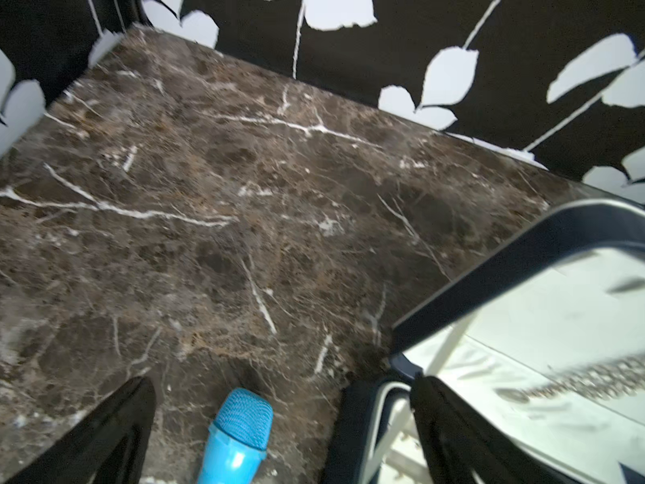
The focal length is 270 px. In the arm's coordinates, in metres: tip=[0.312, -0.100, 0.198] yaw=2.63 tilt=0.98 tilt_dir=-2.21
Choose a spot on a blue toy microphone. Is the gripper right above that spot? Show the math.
Blue toy microphone: pixel (239, 429)
Going straight down, the gripper lands at: (248, 390)
Error right in the image ≈ -0.007 m
Error up in the image ≈ -0.025 m
Image right, in the arm's axes = (cos(yaw), sin(yaw)) = (cos(2.63), sin(2.63)) = (-0.872, 0.490)
Image up, in the arm's axes = (-sin(yaw), cos(yaw)) = (-0.490, -0.872)
Move = error right × image right + error up × image up = -0.007 × (-0.872, 0.490) + (-0.025) × (-0.490, -0.872) = (0.018, 0.018) m
Target = tip + move = (0.312, -0.100) + (0.018, 0.018) = (0.330, -0.082) m
Length of the move = √(0.018² + 0.018²) = 0.025 m
Lined up (within 0.02 m)? 0.025 ≥ 0.02, so no
